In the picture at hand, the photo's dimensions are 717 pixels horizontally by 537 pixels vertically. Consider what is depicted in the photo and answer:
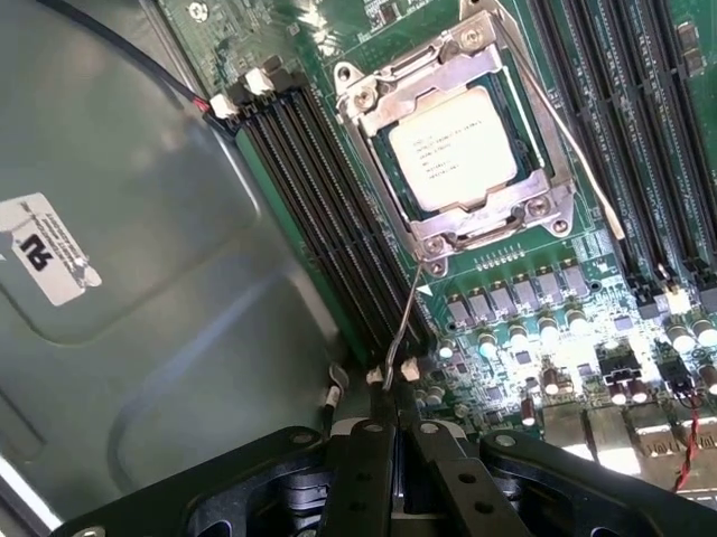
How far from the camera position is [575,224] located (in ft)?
0.601

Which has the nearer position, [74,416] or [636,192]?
[74,416]

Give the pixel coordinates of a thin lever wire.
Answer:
(403,323)

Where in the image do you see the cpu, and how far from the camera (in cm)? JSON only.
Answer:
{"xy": [454, 148], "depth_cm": 17.6}

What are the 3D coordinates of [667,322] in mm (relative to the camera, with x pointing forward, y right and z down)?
(190, 135, 21)

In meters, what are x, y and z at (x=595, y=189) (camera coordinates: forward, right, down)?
(0.170, 0.092, -0.033)

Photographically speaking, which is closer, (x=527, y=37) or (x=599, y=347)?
(x=527, y=37)

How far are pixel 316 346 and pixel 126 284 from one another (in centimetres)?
10.8

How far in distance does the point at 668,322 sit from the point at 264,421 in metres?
0.177

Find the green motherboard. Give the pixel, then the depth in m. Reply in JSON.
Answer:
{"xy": [527, 323], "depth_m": 0.207}

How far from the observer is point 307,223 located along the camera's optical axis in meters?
0.214

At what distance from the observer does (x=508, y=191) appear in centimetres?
17.8

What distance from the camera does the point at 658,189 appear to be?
167 mm

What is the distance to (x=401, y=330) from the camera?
22.1cm

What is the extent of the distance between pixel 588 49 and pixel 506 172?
5.0 centimetres

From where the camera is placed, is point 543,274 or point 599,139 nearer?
point 599,139

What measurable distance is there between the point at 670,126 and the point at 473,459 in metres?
0.144

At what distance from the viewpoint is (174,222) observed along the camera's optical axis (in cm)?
16.6

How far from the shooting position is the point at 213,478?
8.6 cm

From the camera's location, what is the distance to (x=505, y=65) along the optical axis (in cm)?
16.3
